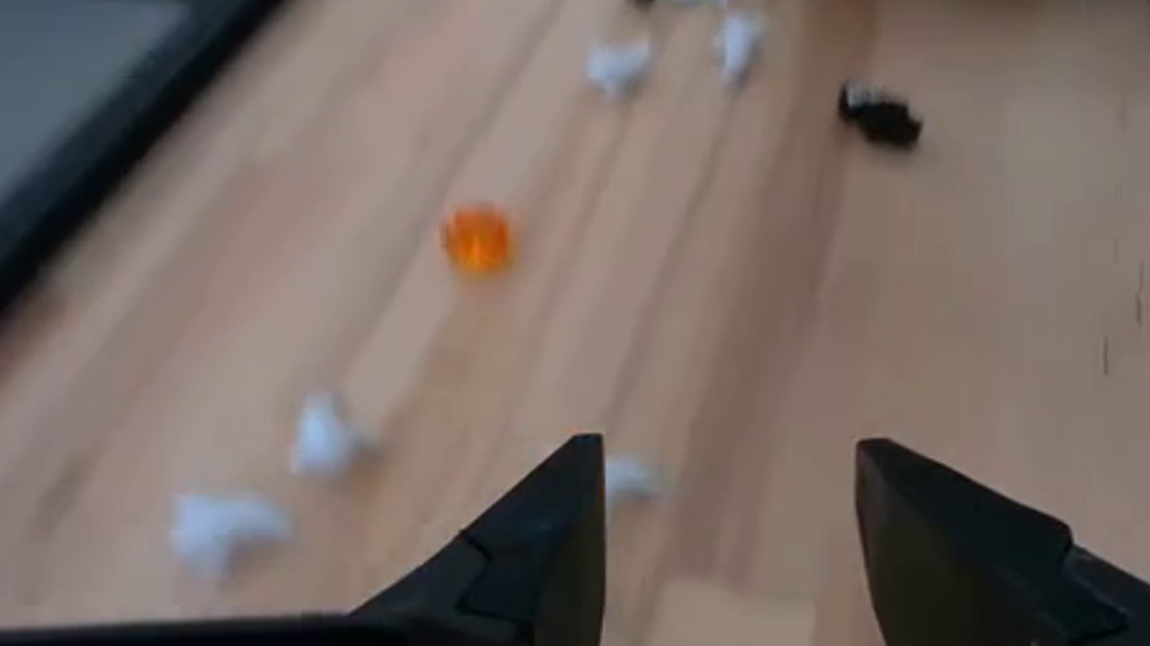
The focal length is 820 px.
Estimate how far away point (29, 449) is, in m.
0.256
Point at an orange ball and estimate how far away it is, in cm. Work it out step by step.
Location: (474, 229)
Opposite edges: (444, 239), (510, 239)
Span in the image = 510 − 444 = 66 px
Actual span ≈ 2.3 cm
Depth = focal length × actual span ÷ span in the image = 820 × 2.3 ÷ 66 = 28.6 cm
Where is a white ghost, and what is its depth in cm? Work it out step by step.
Location: (221, 523)
Opposite edges: (170, 535), (290, 535)
Span in the image = 290 − 170 = 120 px
Actual span ≈ 3.3 cm
Depth = focal length × actual span ÷ span in the image = 820 × 3.3 ÷ 120 = 22.6 cm
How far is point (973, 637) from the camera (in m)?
0.077
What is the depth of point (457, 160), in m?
0.319
